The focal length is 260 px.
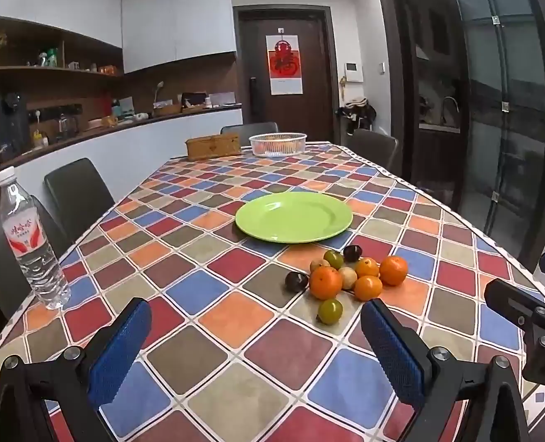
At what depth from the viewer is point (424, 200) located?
1.882 feet

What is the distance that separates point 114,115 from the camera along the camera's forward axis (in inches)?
75.87

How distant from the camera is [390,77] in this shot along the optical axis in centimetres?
169.7

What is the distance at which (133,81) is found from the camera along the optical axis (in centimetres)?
192.6

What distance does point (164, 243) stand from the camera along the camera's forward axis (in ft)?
1.423

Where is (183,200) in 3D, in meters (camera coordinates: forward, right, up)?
(0.628, -0.229, 0.053)

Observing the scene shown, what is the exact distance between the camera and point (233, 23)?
1621 mm

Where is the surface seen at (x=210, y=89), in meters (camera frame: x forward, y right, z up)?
(2.103, -0.557, 1.233)

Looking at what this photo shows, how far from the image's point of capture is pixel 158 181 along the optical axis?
2.702 ft

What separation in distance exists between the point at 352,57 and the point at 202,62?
1.484 m

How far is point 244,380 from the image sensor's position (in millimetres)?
200

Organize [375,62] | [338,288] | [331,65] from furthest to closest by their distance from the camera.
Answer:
[331,65] → [375,62] → [338,288]

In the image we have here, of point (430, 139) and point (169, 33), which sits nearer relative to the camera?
point (169, 33)

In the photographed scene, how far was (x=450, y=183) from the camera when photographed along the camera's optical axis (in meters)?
2.150

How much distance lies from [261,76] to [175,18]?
3.488 feet

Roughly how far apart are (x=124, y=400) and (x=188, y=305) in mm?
148

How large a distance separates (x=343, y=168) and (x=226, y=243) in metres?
0.579

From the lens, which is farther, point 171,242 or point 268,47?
point 268,47

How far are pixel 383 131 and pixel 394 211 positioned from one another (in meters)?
1.848

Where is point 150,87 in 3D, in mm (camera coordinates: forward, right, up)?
(1988, -1137, 1290)

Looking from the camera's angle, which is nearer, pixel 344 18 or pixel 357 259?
pixel 357 259

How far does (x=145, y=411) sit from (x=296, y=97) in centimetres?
271.6

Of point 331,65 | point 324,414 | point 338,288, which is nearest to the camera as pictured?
point 324,414
